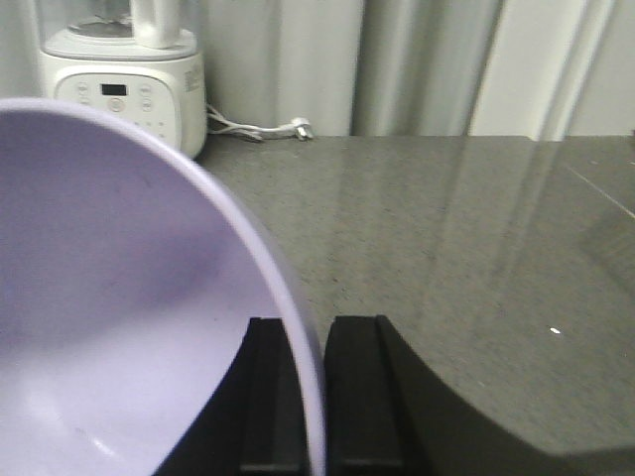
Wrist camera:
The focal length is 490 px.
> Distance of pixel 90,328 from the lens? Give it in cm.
16.2cm
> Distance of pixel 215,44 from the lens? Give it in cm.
78.7cm
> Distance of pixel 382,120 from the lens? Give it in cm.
90.1cm
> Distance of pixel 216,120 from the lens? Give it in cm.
84.4cm
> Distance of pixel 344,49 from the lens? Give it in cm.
81.6cm
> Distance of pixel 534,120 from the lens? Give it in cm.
92.8cm
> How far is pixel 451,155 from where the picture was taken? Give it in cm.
85.2cm
